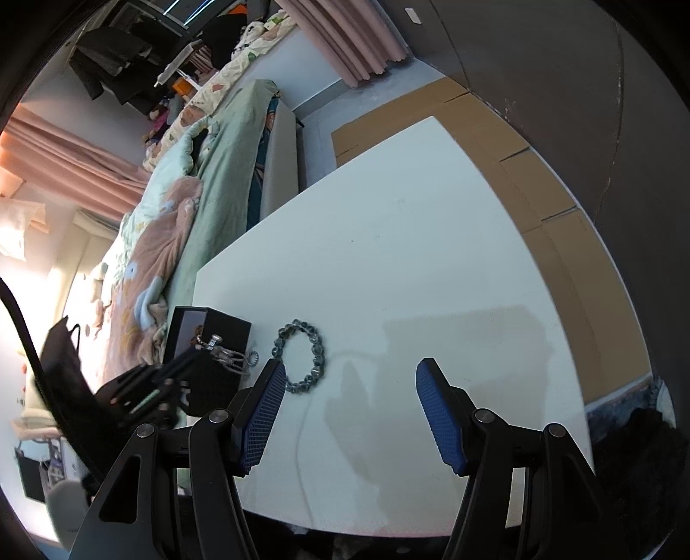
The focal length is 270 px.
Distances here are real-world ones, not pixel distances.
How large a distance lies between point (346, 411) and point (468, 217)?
0.172 m

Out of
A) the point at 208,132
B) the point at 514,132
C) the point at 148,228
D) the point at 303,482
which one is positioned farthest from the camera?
the point at 208,132

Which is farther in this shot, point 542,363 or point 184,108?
point 184,108

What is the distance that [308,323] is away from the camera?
237 mm

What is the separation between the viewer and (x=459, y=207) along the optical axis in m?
0.186

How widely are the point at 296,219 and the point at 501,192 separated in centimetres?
60.1

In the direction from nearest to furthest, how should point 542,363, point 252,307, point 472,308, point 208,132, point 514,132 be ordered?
point 542,363 → point 472,308 → point 252,307 → point 514,132 → point 208,132

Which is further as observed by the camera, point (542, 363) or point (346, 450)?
point (346, 450)

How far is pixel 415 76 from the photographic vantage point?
99.9 cm

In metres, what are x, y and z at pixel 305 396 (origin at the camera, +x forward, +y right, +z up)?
(0.212, -0.037, -0.084)

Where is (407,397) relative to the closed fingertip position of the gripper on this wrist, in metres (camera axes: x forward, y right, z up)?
(0.037, 0.038, -0.031)

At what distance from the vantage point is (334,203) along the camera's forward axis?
0.270m

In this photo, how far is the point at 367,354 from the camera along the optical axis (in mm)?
194

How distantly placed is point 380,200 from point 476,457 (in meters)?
0.222

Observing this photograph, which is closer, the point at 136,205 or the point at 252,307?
the point at 252,307

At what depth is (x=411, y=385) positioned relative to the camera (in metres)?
0.167

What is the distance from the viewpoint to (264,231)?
1.087 ft

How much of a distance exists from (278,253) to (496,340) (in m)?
0.243

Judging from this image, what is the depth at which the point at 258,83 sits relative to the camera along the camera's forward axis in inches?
39.70

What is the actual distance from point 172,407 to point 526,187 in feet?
2.736

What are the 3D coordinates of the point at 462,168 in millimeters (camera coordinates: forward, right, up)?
(194, 96, 110)

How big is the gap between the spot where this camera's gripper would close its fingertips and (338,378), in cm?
7.8

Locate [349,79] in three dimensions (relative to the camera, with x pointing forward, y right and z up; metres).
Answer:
(1.110, 0.001, 1.207)

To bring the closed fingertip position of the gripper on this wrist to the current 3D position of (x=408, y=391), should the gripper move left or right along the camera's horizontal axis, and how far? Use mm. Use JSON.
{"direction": "right", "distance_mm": 38}

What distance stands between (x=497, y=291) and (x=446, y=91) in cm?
117.4

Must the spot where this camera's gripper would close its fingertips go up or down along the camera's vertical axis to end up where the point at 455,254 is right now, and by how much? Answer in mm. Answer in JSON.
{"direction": "up", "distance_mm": 67}

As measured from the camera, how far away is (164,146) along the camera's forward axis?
1304 millimetres
